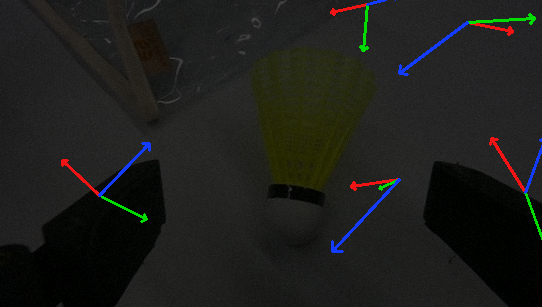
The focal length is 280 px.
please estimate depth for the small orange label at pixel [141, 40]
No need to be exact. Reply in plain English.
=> By my estimate, the small orange label at pixel [141, 40] is 7 inches from the camera.
